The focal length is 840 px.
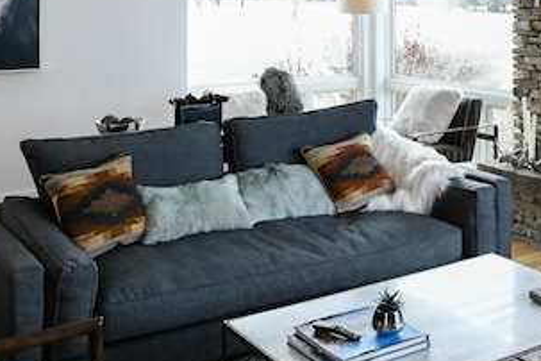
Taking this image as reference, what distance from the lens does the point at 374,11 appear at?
6878 mm

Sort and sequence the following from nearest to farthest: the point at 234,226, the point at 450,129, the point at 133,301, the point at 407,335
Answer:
the point at 407,335
the point at 133,301
the point at 234,226
the point at 450,129

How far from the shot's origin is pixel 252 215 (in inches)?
155

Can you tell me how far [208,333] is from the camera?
329 cm

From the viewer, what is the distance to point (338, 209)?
409 cm

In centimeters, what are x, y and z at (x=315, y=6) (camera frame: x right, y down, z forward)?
(42, -159, 773)

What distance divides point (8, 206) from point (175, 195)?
713 mm

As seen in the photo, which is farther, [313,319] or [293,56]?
[293,56]

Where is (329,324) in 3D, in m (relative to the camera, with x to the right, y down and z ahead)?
(0.19, 0.46, 2.68)

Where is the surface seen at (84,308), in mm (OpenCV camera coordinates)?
(-664, 461, 3080)

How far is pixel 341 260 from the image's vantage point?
3545 millimetres

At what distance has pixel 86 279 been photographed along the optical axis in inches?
121

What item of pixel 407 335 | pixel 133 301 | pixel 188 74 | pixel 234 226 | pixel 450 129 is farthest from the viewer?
pixel 188 74

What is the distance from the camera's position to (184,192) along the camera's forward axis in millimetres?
3824

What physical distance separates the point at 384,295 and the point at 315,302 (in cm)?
37

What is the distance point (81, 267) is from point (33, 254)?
8.8 inches

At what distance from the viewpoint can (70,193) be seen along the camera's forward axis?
3.55 meters

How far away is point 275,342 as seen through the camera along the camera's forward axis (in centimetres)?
269

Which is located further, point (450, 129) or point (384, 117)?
point (384, 117)

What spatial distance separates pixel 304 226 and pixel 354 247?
0.34m

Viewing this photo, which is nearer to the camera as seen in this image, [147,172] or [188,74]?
[147,172]

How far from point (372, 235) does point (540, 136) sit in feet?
6.66

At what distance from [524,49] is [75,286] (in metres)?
3.48
